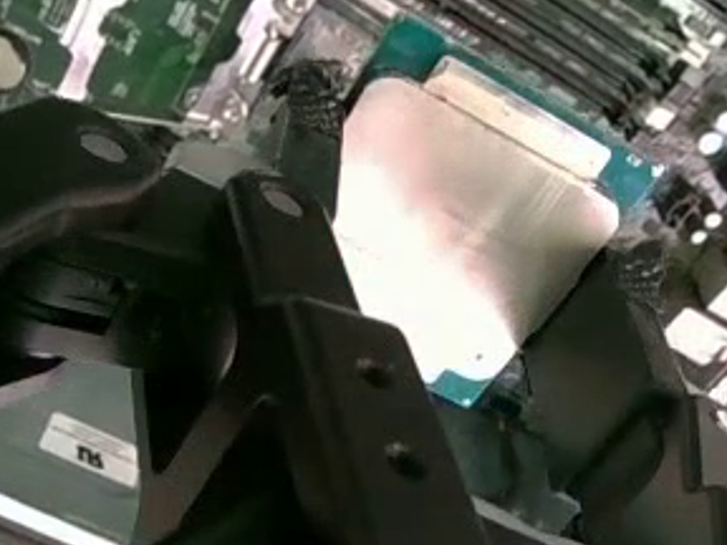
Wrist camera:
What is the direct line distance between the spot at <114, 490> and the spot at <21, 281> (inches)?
8.0 inches
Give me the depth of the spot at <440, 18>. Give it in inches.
13.2 inches
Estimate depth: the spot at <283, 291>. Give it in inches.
3.8 inches
